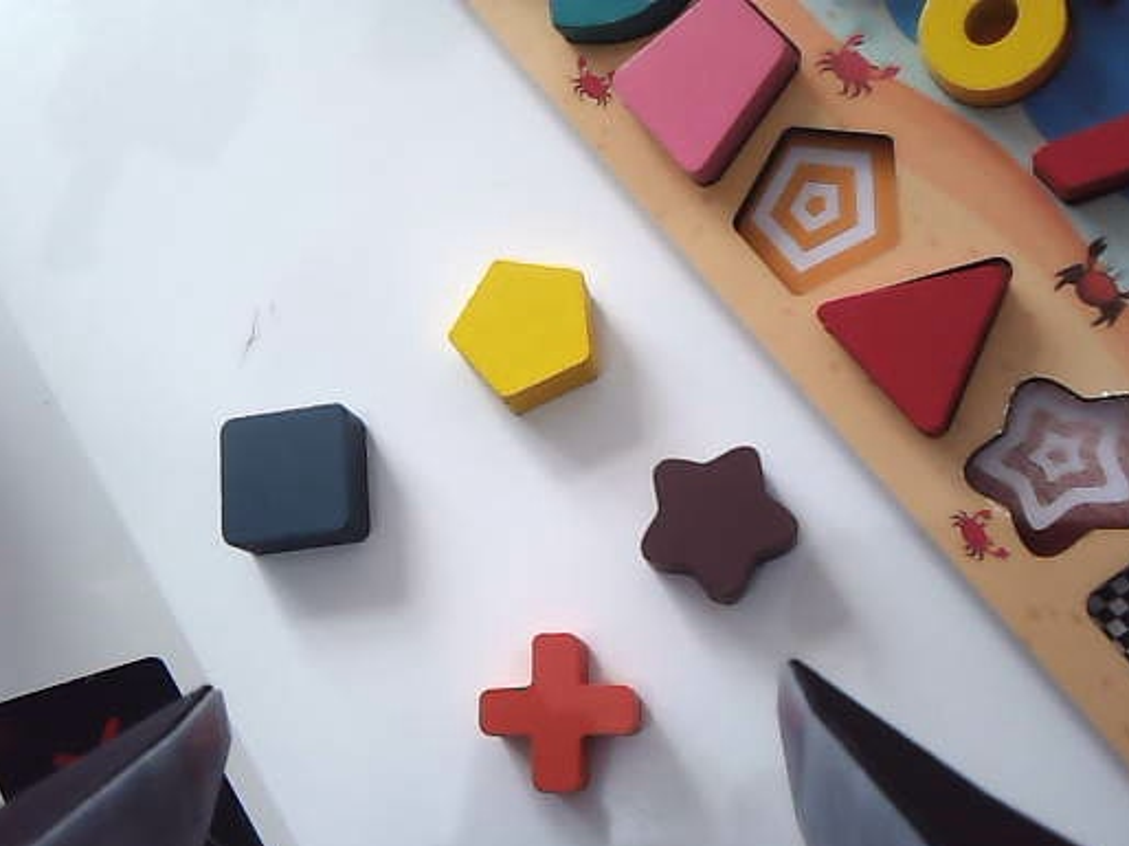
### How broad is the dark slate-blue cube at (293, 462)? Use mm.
36 millimetres

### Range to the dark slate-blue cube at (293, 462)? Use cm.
24.8 centimetres

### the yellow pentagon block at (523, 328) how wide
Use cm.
3.4 centimetres

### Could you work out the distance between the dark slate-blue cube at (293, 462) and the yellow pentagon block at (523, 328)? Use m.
0.066 metres

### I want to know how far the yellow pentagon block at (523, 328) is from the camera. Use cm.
24.3 centimetres

